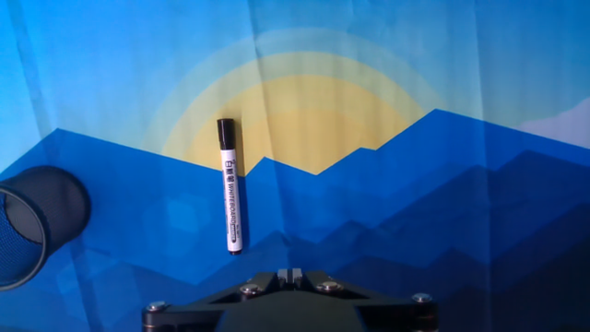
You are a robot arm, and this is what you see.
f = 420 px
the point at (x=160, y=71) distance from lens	0.414 metres
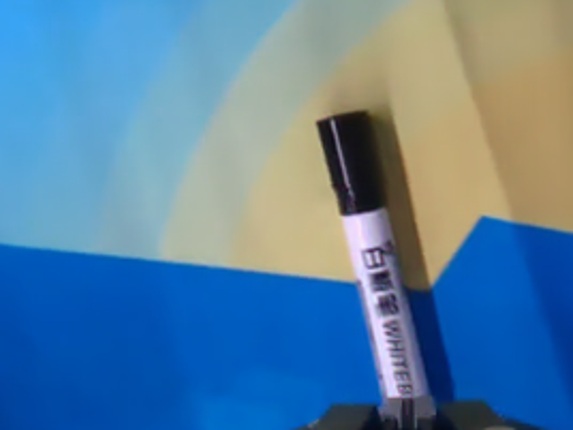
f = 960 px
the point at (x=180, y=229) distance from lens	0.319 metres
